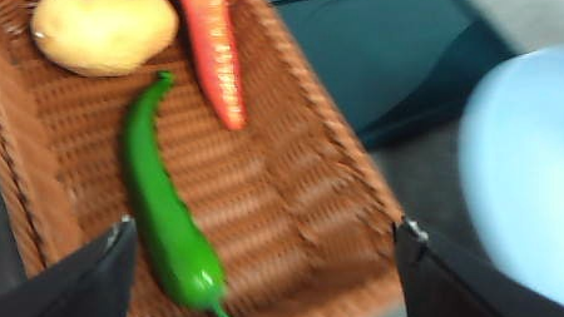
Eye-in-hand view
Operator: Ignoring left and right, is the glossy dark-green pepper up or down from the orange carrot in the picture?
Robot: Down
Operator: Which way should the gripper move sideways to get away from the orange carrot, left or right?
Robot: Right
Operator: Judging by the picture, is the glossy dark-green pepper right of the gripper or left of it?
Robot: Left
